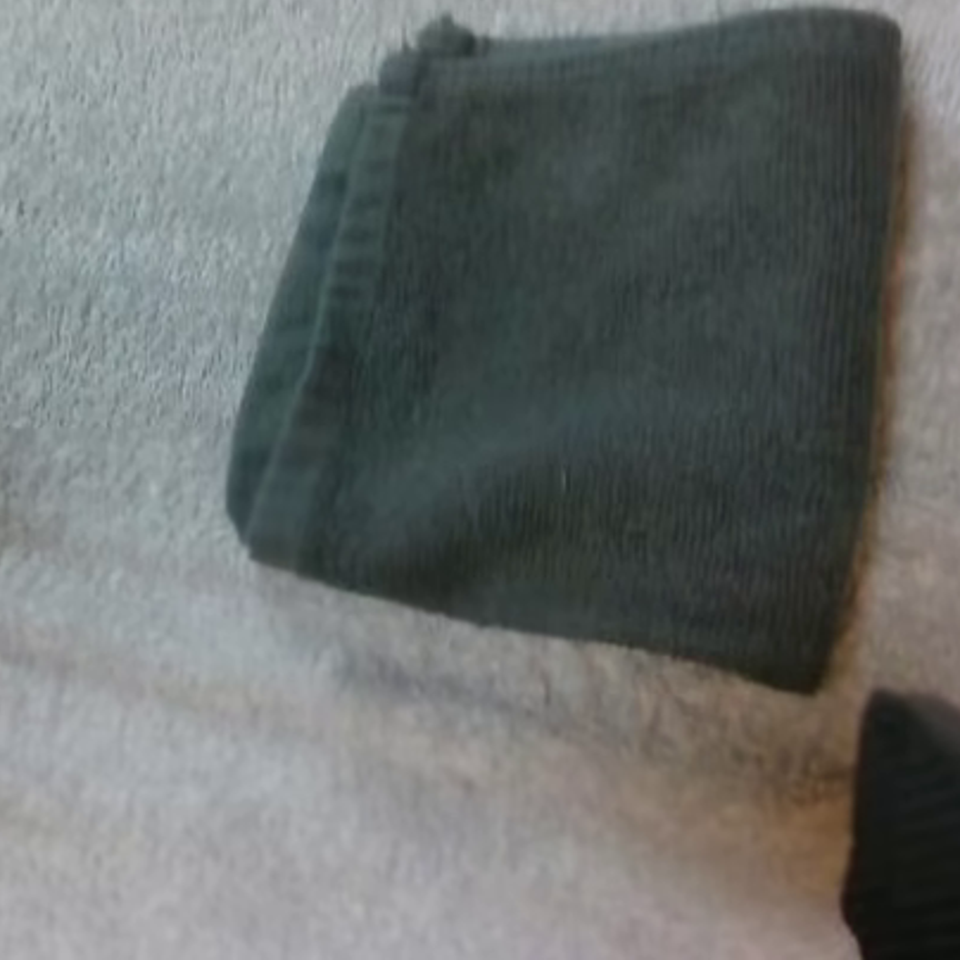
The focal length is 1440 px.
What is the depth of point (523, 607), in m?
0.354
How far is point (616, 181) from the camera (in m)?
0.365
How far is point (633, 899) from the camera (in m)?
0.333
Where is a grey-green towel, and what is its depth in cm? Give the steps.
Position in the image: (559, 395)
Endpoints: (515, 628), (642, 35)
Apparent size = √((642 - 515)² + (628 - 35)²) = 606 px
Physical size ≈ 15.5 cm
Distance = focal length · physical size / apparent size = 1440 · 15.5 / 606 = 36.8 cm
